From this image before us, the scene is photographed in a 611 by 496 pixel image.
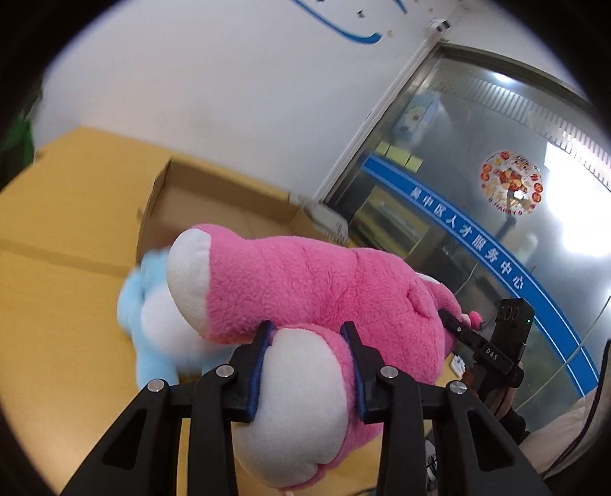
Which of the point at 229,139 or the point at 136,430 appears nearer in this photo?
the point at 136,430

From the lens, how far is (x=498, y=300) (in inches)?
26.01

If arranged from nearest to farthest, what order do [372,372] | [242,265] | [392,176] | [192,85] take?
1. [372,372]
2. [242,265]
3. [192,85]
4. [392,176]

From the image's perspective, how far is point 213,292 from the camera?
4.35 inches

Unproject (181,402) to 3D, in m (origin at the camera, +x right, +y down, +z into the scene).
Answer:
(-0.044, 0.049, 0.064)

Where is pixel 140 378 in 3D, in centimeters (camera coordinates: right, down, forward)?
(-15.0, 10.5, 15.6)

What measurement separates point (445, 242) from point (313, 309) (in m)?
0.944

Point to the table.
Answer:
(57, 305)

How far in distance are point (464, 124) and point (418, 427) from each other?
125.3 cm

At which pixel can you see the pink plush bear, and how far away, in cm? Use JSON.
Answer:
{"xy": [306, 282], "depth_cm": 13.7}

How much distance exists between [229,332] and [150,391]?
0.196ft

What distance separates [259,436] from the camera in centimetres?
6.7

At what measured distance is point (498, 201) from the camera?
67.8 centimetres

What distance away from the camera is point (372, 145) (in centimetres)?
117.8

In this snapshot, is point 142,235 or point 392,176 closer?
point 142,235

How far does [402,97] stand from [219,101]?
0.986 meters

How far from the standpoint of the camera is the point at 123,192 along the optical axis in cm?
42.1

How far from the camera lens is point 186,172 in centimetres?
53.3

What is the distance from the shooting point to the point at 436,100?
0.881m
